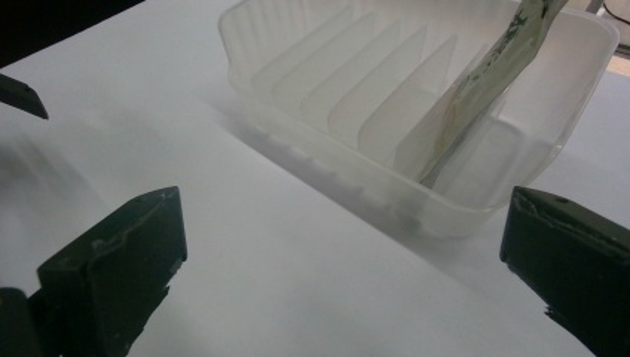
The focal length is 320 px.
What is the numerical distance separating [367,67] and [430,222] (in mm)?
135

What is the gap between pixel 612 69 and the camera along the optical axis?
12.79 inches

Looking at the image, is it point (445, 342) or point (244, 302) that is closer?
point (445, 342)

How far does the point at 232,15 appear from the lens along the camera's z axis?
0.25 m

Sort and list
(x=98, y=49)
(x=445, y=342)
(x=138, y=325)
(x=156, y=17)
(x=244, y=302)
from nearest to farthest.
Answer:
1. (x=138, y=325)
2. (x=445, y=342)
3. (x=244, y=302)
4. (x=98, y=49)
5. (x=156, y=17)

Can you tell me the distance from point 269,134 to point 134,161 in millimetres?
124

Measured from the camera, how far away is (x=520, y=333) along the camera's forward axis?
18.0 centimetres

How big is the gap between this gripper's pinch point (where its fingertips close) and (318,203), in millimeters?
133

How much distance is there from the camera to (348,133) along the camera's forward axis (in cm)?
23.2

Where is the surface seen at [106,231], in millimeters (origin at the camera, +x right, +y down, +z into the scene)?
(-41, 11, 64)

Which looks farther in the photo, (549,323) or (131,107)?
(131,107)

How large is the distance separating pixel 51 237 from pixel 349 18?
0.31 meters

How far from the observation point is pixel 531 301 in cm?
18.9

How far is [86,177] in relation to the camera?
28.3 centimetres

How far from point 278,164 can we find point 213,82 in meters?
0.14

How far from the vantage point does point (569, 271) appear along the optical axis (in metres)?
0.07

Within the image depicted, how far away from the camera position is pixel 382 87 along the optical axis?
0.824 feet

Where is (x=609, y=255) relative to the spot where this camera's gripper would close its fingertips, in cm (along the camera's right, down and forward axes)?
(4.6, 0.8, -5.3)

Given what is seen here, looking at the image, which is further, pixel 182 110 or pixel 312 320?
pixel 182 110

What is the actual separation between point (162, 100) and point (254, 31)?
134 millimetres

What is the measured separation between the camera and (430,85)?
0.864 ft

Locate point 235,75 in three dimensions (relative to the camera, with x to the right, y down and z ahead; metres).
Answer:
(-0.065, -0.084, 0.264)

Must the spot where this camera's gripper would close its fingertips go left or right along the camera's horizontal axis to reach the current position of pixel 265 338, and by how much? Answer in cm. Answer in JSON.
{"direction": "left", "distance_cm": 3.8}

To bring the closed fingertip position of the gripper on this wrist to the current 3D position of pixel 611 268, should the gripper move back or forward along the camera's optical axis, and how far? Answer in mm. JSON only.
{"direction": "back", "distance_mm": 53}

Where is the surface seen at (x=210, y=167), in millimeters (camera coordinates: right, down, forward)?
(-89, -9, 276)

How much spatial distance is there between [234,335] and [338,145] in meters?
0.14

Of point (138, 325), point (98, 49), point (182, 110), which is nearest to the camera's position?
point (138, 325)
